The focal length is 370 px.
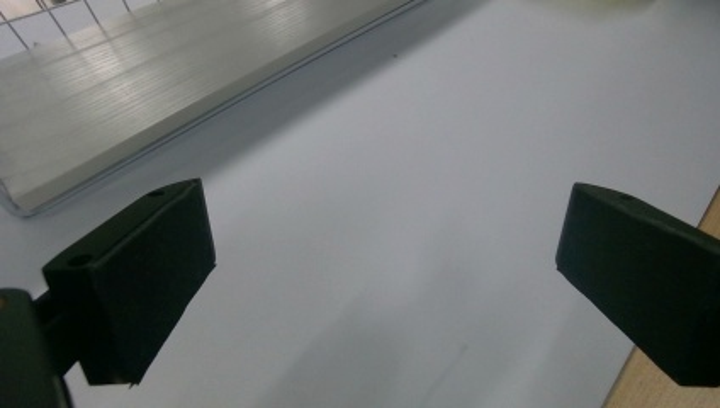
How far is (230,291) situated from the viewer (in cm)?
15.6

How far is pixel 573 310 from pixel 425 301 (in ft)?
0.192

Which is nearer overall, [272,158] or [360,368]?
[360,368]

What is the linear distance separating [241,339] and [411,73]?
0.197 metres

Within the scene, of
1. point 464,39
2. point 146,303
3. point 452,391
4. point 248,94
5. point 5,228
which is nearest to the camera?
point 146,303

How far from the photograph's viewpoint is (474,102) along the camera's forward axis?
231 millimetres

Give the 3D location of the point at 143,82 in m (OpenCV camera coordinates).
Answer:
(-0.137, -0.077, 0.231)

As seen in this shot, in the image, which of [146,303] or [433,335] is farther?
[433,335]

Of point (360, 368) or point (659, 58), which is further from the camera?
point (659, 58)

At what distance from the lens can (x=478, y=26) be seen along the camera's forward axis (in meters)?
0.292

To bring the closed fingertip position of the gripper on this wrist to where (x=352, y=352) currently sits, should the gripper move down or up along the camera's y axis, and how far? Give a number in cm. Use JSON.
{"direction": "down", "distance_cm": 5.4}

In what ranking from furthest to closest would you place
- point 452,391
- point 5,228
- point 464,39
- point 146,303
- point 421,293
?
point 464,39, point 5,228, point 421,293, point 452,391, point 146,303

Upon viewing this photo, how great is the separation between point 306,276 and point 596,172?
0.158 metres

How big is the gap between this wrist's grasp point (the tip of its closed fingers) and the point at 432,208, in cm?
7.3

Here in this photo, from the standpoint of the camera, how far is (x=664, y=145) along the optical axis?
0.203 metres

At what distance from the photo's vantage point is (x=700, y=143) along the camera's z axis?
0.666 ft

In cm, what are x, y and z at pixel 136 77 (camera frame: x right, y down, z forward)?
(-14.3, -8.1, 23.5)

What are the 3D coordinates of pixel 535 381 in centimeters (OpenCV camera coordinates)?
(6.2, 6.3, 13.0)

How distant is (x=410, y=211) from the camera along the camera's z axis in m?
0.180

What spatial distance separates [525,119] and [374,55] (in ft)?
0.385

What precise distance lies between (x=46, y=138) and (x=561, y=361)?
0.891 ft

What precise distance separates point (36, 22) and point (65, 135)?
7.71 inches

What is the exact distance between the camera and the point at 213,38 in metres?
0.263

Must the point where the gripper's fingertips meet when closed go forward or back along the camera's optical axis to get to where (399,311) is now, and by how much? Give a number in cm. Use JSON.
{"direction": "forward", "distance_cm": 3.6}

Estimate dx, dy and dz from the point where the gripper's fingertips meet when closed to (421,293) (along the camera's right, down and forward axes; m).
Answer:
(0.016, 0.035, 0.041)

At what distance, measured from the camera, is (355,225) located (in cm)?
17.6

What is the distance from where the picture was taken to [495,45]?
27.3 cm
